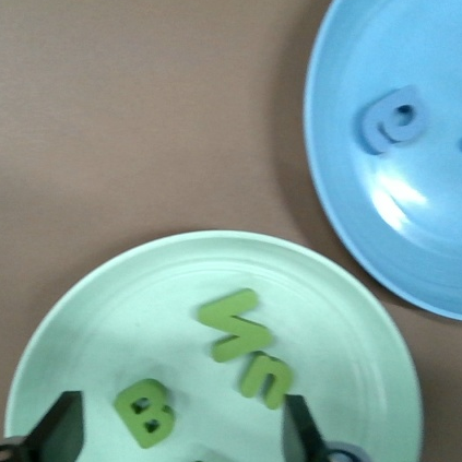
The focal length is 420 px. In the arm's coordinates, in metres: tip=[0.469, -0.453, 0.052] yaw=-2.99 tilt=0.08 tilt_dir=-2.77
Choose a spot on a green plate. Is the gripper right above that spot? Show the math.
Green plate: at (127, 327)
Where the gripper would land: (182, 374)
Error right in the picture ≈ -0.026 m
Error up in the picture ≈ 0.026 m
Picture right, in the arm's axes = (cos(yaw), sin(yaw)) = (cos(-2.99), sin(-2.99)) = (-0.989, -0.151)
Picture up, in the arm's axes = (-sin(yaw), cos(yaw)) = (0.151, -0.989)
Move = error right × picture right + error up × picture up = -0.026 × (-0.989, -0.151) + 0.026 × (0.151, -0.989) = (0.030, -0.022) m
Target = tip + move = (0.469, -0.453) + (0.030, -0.022) = (0.499, -0.475) m
Length of the move = √(0.030² + (-0.022)²) = 0.037 m
Lined up (within 0.02 m)? 0.037 ≥ 0.02, so no
